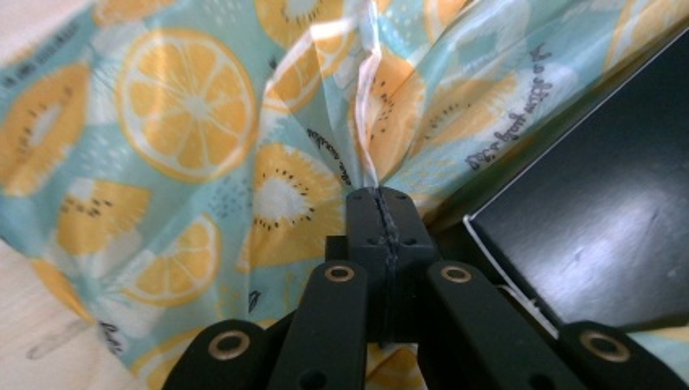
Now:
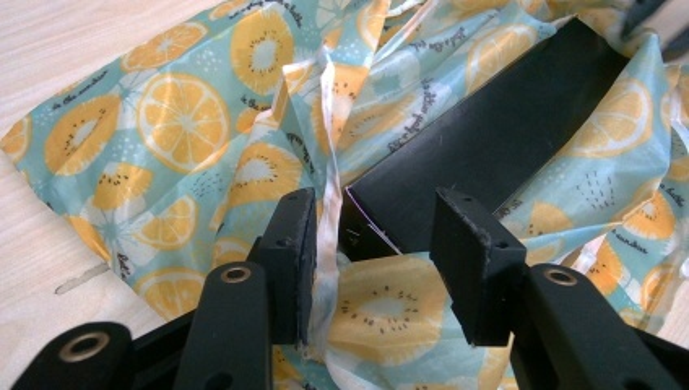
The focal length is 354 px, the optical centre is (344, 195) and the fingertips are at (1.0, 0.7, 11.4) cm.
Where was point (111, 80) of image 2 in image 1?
[81, 40]
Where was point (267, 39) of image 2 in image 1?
out of view
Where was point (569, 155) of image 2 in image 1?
out of view
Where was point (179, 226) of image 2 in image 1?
[195, 264]
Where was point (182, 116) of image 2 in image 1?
[189, 96]
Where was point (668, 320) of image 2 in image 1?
out of view
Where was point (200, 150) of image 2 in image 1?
[219, 145]
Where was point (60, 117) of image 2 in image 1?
[15, 101]
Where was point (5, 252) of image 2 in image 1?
out of view
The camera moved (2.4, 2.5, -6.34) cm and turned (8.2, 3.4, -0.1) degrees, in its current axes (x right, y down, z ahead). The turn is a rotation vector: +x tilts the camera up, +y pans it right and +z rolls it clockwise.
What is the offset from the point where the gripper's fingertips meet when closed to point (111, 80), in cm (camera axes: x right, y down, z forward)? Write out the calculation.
Match in image 1: (81, 40)
Lens distortion: small
Corrected for the turn = (81, 40) rotated by (-8.2, -3.4, 0.1) degrees = (62, 91)
Disparity in x = 62 − 111 = -49 px
Pixels from centre = 62 − 344 = -282 px
Depth = (focal length × move right − pixels from centre × move ahead) / disparity = (354 × 2.4 − (-282) × (-6.34)) / (-49) = (849.6 − 1787.88) / (-49) = -938.28 / (-49) = 19.1 cm
Right of the camera ≈ -12.7 cm
Down from the camera ≈ -6.3 cm
From the fingertips = (right, down, depth) − fingertips = (-12.7, -6.3, 19.1) − (1.0, 0.7, 11.4) = (-13.7, -7.0, 7.7) cm
Between the fingers? no
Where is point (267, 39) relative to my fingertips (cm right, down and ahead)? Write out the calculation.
Match in image 1: out of view, so can't triangulate
Depth by eye ≈ 20.9 cm
Right of the camera = (x − centre x) × depth / focal length = (267 − 344) × 20.9 / 354 = -4.5 cm
Down from the camera = (y − centre y) × depth / focal length = (39 − 195) × 20.9 / 354 = -9.2 cm
From the fingertips = (right, down, depth) − fingertips = (-4.5, -9.2, 20.9) − (1.0, 0.7, 11.4) = (-5.5, -9.9, 9.5) cm
Between the fingers? no
